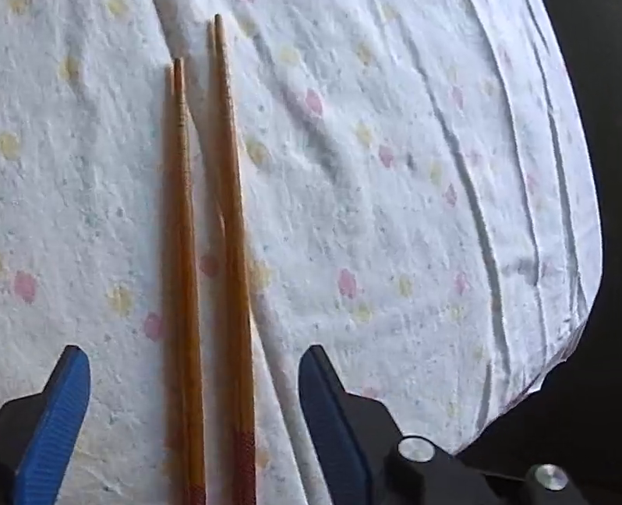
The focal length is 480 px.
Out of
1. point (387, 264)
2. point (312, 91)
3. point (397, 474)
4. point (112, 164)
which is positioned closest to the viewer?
point (397, 474)

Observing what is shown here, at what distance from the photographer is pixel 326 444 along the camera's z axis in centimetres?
10.5

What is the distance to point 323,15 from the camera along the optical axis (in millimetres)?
178

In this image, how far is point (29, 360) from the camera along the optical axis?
4.90 inches

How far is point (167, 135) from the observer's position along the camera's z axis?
146mm

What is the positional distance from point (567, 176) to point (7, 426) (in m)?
0.32

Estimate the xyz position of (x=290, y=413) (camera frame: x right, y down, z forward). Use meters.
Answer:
(-0.006, 0.060, 0.174)

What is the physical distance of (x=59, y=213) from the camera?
0.13 meters

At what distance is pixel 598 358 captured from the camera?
0.63 meters

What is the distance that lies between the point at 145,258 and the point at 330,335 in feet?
0.25

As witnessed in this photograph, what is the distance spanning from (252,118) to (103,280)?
0.247ft

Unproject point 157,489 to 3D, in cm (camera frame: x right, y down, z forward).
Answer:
(-5.0, 8.4, 14.8)

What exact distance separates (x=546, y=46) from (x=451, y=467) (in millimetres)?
295

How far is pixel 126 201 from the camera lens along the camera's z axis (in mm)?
140

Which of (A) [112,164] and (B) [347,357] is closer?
(A) [112,164]

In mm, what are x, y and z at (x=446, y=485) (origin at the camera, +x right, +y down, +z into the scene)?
(27, 41, 78)

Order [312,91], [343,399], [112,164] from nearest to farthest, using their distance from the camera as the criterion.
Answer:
1. [343,399]
2. [112,164]
3. [312,91]

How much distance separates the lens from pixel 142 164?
0.14 meters

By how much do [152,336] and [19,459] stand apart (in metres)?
0.08

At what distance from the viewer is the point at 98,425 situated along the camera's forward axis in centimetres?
13.7

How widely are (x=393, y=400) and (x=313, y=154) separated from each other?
0.360 ft

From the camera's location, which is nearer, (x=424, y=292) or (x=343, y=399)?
(x=343, y=399)

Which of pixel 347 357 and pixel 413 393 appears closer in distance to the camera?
pixel 347 357
